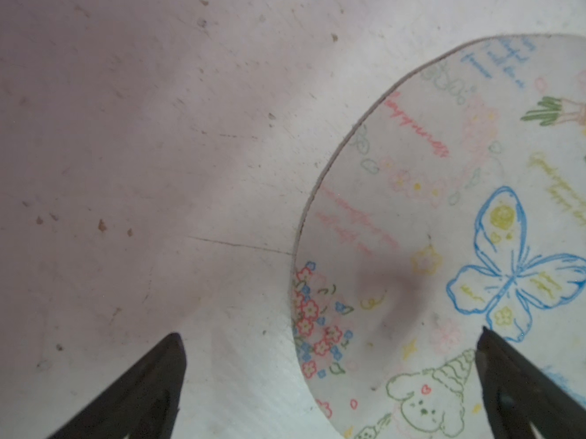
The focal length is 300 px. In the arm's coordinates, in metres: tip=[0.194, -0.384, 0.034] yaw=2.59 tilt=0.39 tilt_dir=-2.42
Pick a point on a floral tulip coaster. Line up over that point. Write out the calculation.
Floral tulip coaster: pixel (504, 206)
Spot straight below the gripper: (320, 314)
Error right in the picture ≈ 0.073 m
Error up in the picture ≈ 0.039 m
Picture right, in the arm's axes = (cos(yaw), sin(yaw)) = (cos(2.59), sin(2.59)) = (-0.852, 0.524)
Picture up, in the arm's axes = (-sin(yaw), cos(yaw)) = (-0.524, -0.852)
Move = error right × picture right + error up × picture up = 0.073 × (-0.852, 0.524) + 0.039 × (-0.524, -0.852) = (-0.083, 0.005) m
New position = tip + move = (0.194, -0.384) + (-0.083, 0.005) = (0.111, -0.379) m
Length of the move = √((-0.083)² + 0.005²) = 0.083 m
Already lined up (within 0.02 m)? 0.083 ≥ 0.02, so no
